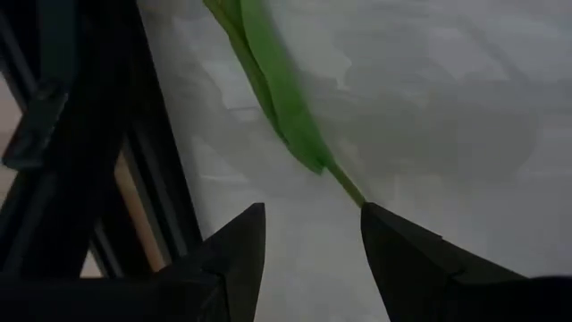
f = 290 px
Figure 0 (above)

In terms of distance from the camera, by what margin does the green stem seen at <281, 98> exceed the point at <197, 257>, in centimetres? 5.8 centimeters
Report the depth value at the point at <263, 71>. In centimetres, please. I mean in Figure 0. 11.8 centimeters
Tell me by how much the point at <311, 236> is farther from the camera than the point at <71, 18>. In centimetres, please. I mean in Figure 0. 5.4 centimeters
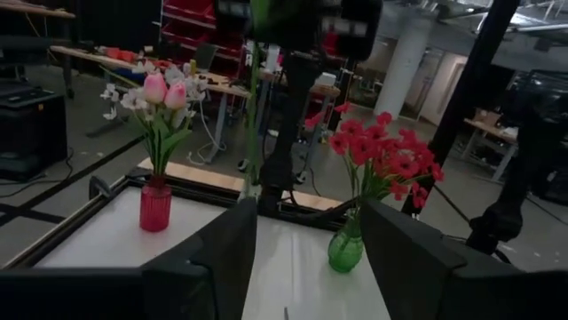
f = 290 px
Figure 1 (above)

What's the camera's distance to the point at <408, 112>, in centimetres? 538.0 centimeters
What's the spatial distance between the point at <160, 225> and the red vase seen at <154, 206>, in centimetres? 4.9 centimeters
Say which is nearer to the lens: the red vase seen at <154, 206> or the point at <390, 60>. The red vase seen at <154, 206>
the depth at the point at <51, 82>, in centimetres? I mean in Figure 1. 356.5 centimeters
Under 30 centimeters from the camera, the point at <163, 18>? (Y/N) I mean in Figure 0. Y
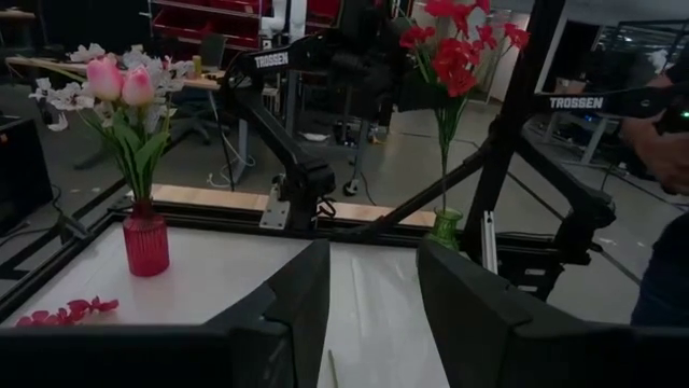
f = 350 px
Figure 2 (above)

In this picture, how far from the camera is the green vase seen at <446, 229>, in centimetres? 60.5 centimeters
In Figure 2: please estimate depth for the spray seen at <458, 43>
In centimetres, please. 43.1 centimeters
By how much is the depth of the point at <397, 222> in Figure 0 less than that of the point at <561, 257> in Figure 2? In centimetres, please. 69.2 centimeters
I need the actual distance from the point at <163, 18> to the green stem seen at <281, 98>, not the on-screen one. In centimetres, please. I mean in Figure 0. 6.3 centimeters
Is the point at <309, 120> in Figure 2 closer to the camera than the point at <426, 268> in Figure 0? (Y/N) N
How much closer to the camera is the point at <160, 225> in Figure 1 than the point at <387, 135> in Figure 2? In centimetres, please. 407.6 centimeters
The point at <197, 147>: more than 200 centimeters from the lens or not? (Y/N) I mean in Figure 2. Y
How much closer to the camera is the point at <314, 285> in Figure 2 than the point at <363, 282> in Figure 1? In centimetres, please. 54.2 centimeters
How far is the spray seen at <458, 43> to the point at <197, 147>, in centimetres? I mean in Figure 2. 343.1 centimeters
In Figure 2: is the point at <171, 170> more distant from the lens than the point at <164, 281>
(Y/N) Y
